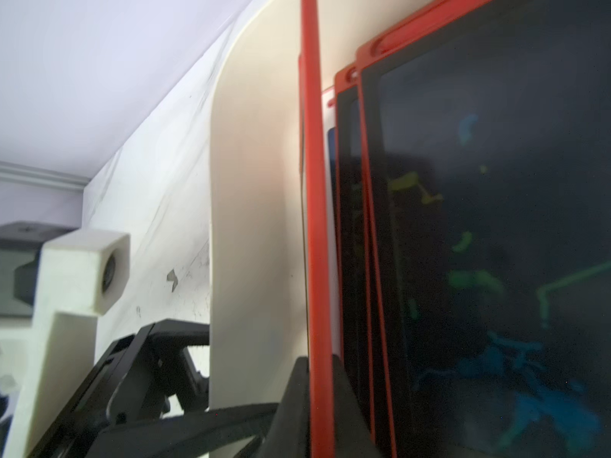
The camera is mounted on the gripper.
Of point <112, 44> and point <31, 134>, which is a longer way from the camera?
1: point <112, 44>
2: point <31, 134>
2
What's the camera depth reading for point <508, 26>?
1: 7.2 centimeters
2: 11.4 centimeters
2
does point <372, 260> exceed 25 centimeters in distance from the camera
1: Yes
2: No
2
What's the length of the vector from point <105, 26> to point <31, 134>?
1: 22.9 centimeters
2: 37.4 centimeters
2
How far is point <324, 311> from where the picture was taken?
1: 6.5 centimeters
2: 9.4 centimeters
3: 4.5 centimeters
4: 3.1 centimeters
1
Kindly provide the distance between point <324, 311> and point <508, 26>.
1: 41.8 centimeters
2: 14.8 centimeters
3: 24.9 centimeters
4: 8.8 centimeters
2
